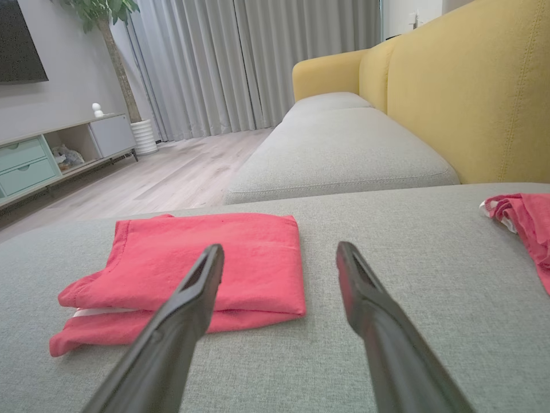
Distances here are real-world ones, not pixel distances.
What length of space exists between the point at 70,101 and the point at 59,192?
87.9 centimetres

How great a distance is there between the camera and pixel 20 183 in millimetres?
1793

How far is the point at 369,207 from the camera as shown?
0.381 meters

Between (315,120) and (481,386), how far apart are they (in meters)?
1.138

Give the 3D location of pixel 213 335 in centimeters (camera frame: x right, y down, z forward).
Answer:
(-4.9, 10.4, 22.0)

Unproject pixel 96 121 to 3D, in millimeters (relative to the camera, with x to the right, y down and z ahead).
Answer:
(-1514, -721, 2434)

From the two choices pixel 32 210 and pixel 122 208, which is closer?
pixel 122 208

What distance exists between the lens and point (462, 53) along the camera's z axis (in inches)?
24.55

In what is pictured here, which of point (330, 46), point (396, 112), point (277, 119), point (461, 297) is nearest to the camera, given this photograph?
point (461, 297)

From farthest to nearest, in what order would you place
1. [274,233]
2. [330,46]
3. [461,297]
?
[330,46] > [274,233] > [461,297]

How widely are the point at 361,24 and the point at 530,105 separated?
309.5cm

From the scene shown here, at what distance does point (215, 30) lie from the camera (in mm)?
3250

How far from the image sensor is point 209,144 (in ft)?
10.280

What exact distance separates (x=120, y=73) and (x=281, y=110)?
1.736 meters

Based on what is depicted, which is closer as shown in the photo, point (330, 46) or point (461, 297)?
point (461, 297)

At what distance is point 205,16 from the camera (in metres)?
3.209

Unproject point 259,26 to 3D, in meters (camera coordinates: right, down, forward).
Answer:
(-0.170, -1.933, 3.165)

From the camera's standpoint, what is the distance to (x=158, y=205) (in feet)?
5.386

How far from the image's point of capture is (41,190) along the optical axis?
224.3cm

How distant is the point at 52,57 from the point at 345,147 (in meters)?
2.893

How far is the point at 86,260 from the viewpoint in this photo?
1.198ft

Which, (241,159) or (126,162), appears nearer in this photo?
(241,159)

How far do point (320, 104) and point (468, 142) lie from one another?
130.7 centimetres
